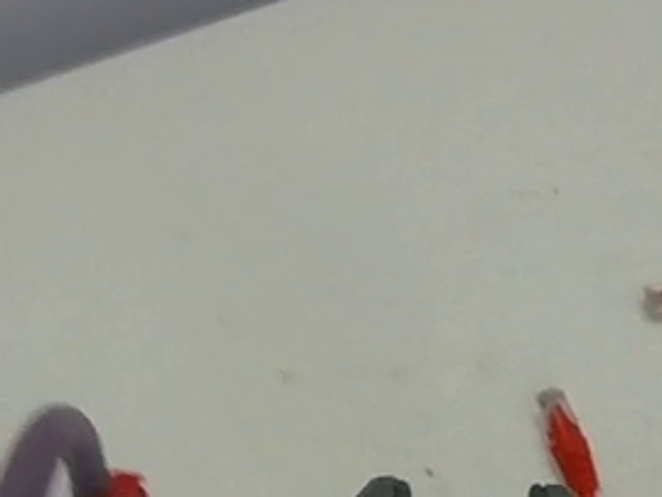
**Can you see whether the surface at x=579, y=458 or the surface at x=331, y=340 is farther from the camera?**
The farther one is the surface at x=331, y=340.

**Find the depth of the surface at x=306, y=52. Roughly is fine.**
Depth: 573 mm.

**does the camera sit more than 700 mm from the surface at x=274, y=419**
No.

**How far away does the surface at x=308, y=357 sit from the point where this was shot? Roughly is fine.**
437 mm, roughly.

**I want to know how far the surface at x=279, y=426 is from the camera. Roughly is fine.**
416 mm.

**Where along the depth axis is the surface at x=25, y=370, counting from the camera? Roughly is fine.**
It's about 445 mm away.

